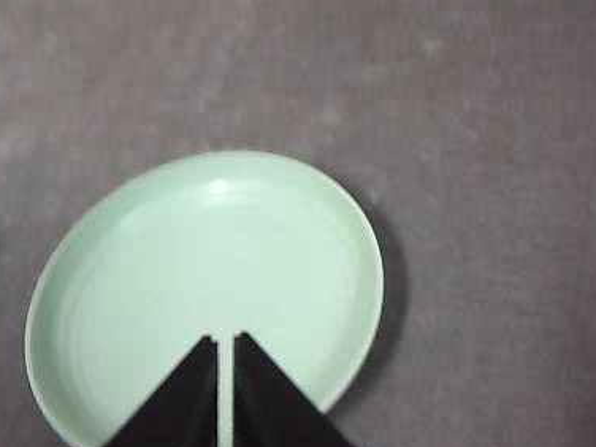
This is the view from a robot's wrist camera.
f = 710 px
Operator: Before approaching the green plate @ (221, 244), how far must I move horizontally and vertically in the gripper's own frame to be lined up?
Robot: left by 0.1cm and down by 11.7cm
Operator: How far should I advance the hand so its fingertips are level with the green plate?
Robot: 28.6cm
